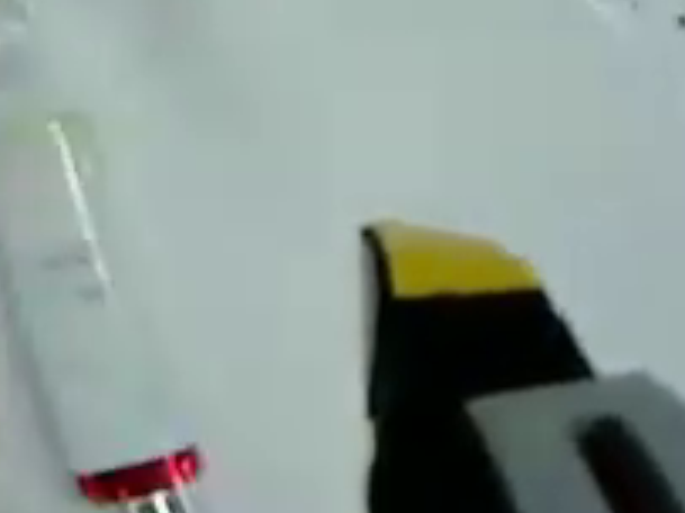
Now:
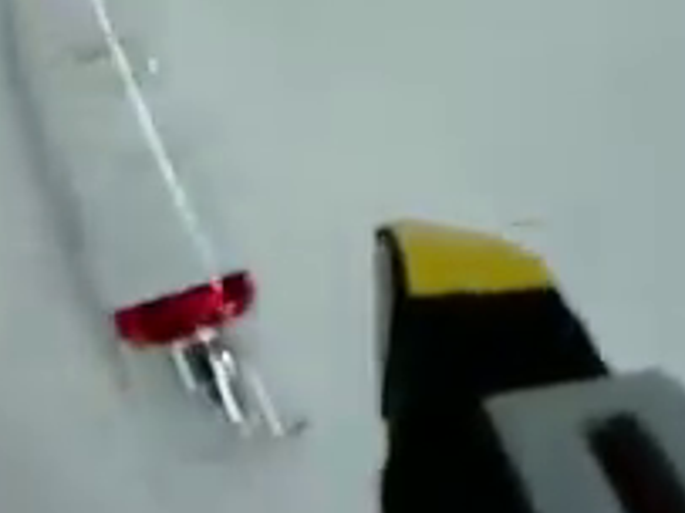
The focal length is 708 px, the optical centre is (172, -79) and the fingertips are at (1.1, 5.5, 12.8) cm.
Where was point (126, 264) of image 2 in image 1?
[91, 444]
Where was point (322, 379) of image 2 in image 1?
out of view
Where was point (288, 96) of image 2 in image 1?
[247, 290]
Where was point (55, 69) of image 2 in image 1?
[35, 268]
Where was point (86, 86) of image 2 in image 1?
[61, 288]
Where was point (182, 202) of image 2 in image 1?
[143, 389]
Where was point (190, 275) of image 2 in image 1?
[147, 450]
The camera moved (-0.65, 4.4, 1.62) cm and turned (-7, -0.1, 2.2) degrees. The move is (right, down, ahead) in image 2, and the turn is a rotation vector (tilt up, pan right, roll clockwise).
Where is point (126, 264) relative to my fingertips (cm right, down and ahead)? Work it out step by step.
In image 1: (91, 444)
Lens distortion: too large to triangulate
Estimated depth ≈ 16.0 cm
Right of the camera ≈ -1.1 cm
Down from the camera ≈ 8.5 cm
Offset = (right, down, depth) - fingertips = (-1.1, 8.5, 16.0) - (1.1, 5.5, 12.8) = (-2.2, 3.0, 3.2) cm
Is that point where the fingertips would close? no
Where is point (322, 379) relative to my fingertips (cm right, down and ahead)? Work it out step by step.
In image 1: out of view, so can't triangulate
Estimated depth ≈ 17.2 cm
Right of the camera ≈ 4.4 cm
Down from the camera ≈ 13.4 cm
Offset = (right, down, depth) - fingertips = (4.4, 13.4, 17.2) - (1.1, 5.5, 12.8) = (3.3, 7.9, 4.4) cm
Is that point where the fingertips would close? no
